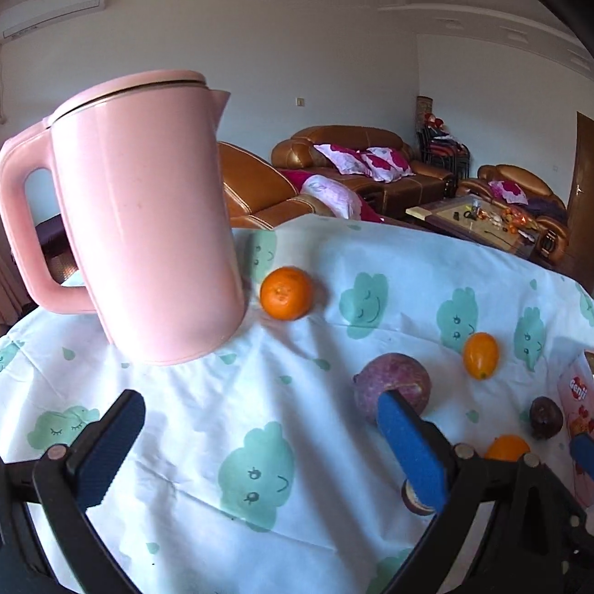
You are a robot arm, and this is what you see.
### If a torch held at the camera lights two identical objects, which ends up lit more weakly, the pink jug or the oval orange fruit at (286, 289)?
the oval orange fruit

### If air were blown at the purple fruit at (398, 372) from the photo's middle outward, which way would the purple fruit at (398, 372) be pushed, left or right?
right

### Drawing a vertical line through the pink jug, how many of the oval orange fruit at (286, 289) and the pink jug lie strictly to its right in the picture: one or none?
one

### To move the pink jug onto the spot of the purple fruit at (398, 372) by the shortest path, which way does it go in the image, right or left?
right

